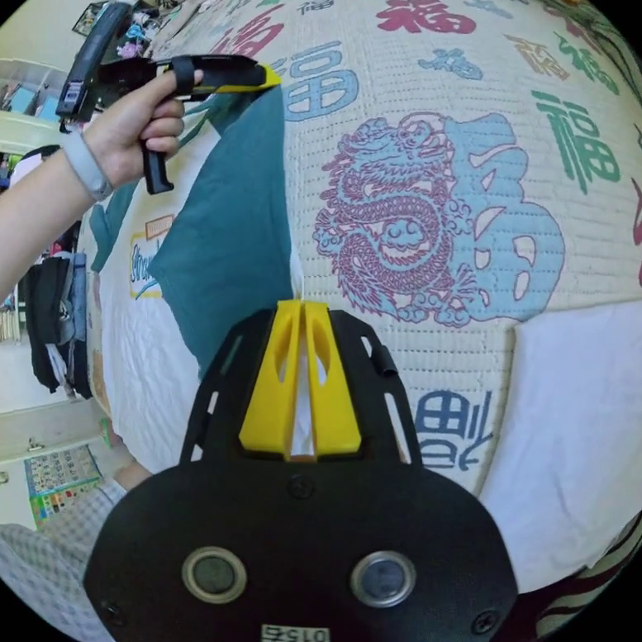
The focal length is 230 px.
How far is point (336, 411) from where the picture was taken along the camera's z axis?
0.226 feet

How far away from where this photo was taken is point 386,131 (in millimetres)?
123

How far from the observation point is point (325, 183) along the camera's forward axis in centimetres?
14.3

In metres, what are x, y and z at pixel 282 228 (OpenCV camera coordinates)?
(-0.027, -0.067, 0.158)

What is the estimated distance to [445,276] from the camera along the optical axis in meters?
0.12

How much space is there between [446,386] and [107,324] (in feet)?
1.75

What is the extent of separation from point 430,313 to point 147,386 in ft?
1.14

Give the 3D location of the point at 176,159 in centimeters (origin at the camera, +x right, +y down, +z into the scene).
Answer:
(-17.8, -20.1, 20.9)

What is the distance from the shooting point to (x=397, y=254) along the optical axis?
0.13m

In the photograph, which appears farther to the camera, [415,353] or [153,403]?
[153,403]

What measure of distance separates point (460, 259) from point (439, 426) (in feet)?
0.33

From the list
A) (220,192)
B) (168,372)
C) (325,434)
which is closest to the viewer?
(325,434)

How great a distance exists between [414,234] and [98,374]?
708 mm

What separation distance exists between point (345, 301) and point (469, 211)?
9.5 cm

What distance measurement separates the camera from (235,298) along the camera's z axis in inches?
7.12

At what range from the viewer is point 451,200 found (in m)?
0.12

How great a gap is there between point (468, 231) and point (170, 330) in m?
0.28

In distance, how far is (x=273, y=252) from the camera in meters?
0.16

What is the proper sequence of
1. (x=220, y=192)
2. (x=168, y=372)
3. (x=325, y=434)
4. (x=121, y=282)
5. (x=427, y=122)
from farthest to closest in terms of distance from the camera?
(x=121, y=282), (x=168, y=372), (x=220, y=192), (x=427, y=122), (x=325, y=434)

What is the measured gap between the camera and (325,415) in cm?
6.8

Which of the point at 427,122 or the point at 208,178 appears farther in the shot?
the point at 208,178

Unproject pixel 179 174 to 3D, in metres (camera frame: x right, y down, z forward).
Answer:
(-0.164, -0.171, 0.207)

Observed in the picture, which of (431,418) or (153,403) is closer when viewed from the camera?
(431,418)
